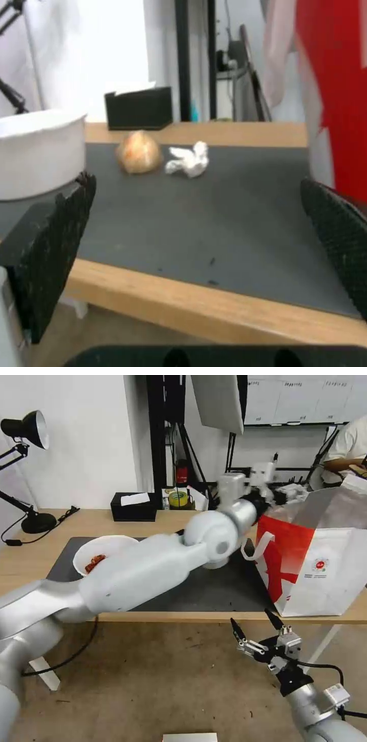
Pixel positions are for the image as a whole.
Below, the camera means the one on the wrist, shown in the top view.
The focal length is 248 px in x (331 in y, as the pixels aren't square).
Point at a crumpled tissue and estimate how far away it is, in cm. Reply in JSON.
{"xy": [187, 160], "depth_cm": 45.0}
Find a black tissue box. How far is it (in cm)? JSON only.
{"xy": [138, 107], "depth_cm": 86.0}
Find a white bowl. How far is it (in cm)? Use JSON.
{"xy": [21, 153], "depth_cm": 40.8}
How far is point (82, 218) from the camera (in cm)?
11.1
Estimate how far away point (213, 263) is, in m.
0.28
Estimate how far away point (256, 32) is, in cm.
259.0
